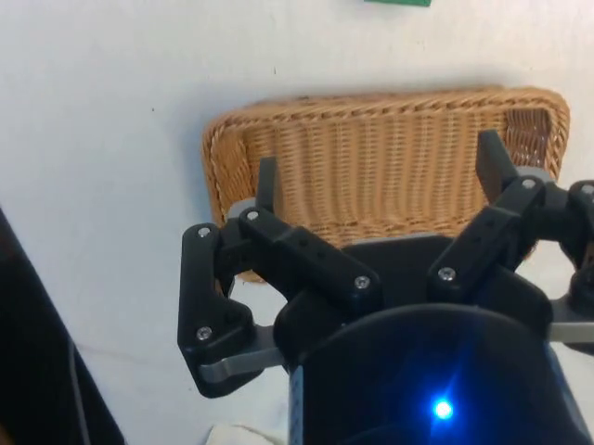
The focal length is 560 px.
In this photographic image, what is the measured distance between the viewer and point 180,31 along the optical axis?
46.3 centimetres

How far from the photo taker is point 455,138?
1.700 ft

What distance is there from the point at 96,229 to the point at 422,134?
0.340 metres

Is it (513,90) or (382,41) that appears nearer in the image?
(513,90)

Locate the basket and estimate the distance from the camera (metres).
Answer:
(371, 102), 0.443 metres

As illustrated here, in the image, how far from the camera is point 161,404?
2.551ft

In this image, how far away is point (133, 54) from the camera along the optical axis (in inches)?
18.65

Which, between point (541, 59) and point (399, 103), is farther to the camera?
point (541, 59)

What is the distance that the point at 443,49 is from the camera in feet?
1.569

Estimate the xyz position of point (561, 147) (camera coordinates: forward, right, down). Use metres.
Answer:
(0.469, 0.217, -0.070)

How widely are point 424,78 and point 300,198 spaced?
159 mm

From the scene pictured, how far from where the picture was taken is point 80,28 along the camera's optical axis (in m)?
0.460

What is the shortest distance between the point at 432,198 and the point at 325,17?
0.206m

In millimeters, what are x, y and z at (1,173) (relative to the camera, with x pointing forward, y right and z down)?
(542, -283, -56)

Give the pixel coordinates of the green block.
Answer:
(398, 0)

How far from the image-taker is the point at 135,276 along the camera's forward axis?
62.8 cm

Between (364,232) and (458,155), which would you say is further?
(364,232)

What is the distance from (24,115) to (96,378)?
375mm

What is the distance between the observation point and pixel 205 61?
1.571 ft
